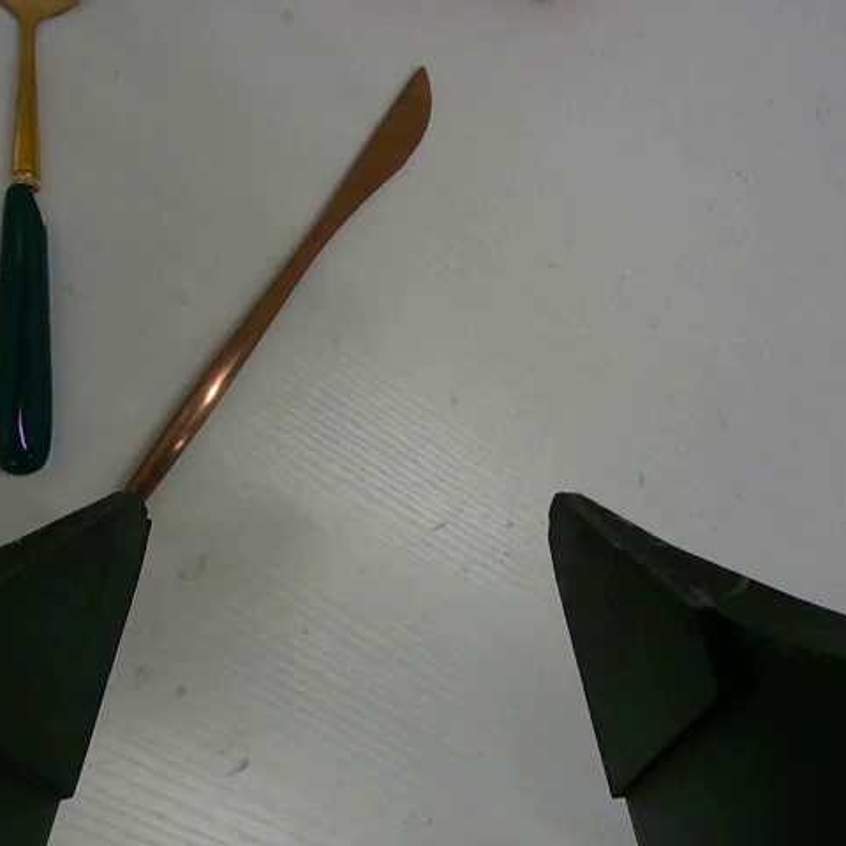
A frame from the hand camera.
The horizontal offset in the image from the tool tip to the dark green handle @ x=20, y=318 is 10cm left.
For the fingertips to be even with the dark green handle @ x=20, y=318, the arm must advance 6cm.
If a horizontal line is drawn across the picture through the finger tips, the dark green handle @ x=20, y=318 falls above it.
